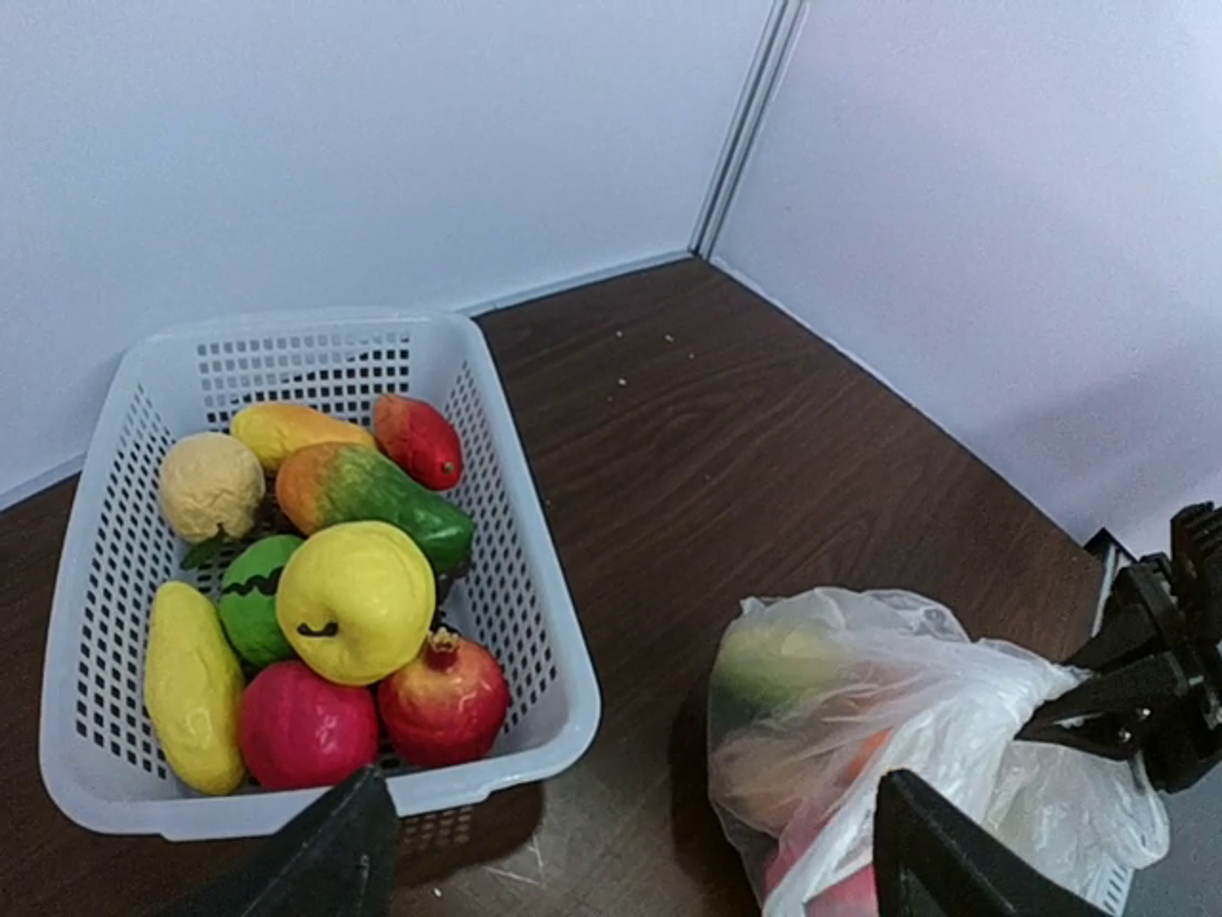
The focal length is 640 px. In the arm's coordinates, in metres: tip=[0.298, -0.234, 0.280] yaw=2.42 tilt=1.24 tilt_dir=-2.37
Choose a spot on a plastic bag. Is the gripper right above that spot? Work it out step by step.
Plastic bag: pixel (837, 686)
Going straight down, the gripper lands: below the image
Gap right in the image ≈ 0.125 m
Gap up in the image ≈ 0.101 m
Image right, in the arm's axes = (cos(yaw), sin(yaw)) = (cos(2.42), sin(2.42)) = (-0.751, 0.661)
Image up, in the arm's axes = (-sin(yaw), cos(yaw)) = (-0.661, -0.751)
Move = gap right * image right + gap up * image up = 0.125 * (-0.751, 0.661) + 0.101 * (-0.661, -0.751) = (-0.161, 0.007) m
Goal = tip + move = (0.298, -0.234) + (-0.161, 0.007) = (0.137, -0.227) m
Length of the move = sqrt((-0.161)^2 + 0.007^2) = 0.161 m
Lined up (within 0.02 m)? 0.161 >= 0.02, so no
